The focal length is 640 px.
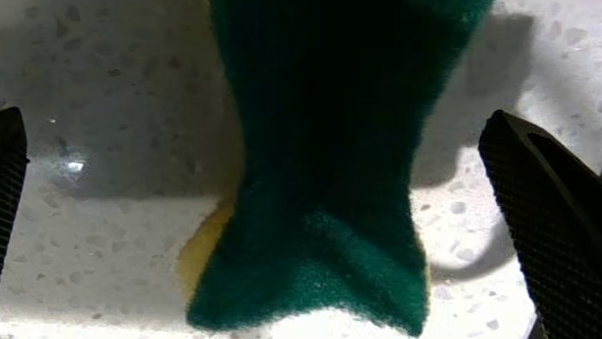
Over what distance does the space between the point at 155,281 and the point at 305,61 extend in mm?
68

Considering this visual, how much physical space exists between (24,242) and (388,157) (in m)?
0.08

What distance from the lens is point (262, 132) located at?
0.407 feet

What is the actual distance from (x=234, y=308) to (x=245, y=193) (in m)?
0.03

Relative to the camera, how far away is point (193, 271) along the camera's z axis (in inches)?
5.79

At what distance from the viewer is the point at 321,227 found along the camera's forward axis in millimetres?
138

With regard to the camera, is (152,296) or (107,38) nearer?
(107,38)

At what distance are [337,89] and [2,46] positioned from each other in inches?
2.47

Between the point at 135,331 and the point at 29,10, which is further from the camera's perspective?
the point at 135,331

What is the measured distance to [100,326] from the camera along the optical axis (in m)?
0.15

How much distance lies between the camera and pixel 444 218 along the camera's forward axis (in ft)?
0.49

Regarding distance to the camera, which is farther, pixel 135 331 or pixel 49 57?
pixel 135 331

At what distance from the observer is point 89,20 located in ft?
0.37

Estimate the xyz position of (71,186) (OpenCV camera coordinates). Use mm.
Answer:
(-50, 4, 131)

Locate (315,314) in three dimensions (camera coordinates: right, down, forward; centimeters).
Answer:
(0.2, 3.6, 16.1)

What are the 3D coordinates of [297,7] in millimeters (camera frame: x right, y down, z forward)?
(-1, -28, 110)

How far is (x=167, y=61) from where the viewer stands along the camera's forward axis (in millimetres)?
119

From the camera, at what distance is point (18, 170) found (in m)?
0.11

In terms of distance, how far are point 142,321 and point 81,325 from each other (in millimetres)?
15

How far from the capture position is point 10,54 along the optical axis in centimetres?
11.3
